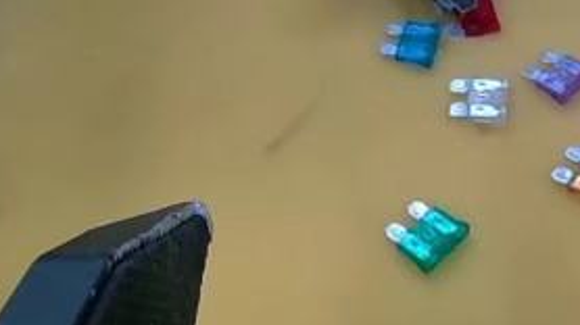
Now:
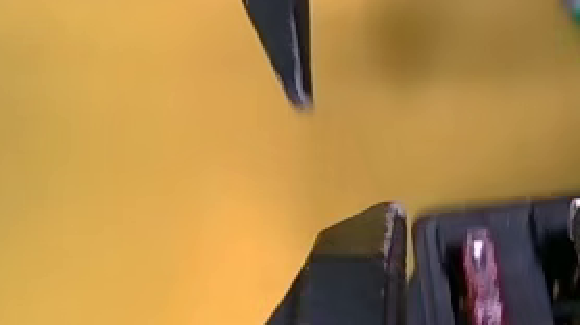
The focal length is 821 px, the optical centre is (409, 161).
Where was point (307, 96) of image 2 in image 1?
out of view
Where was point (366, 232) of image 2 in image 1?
on the gripper
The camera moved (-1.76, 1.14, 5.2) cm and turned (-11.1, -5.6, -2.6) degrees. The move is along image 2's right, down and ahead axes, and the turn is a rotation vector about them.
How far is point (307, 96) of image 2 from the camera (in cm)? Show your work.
In image 1: out of view, so can't triangulate
Estimated depth ≈ 13.9 cm
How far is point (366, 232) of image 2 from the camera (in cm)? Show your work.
In image 1: it moves with the camera, so can't triangulate
Estimated depth ≈ 8.4 cm
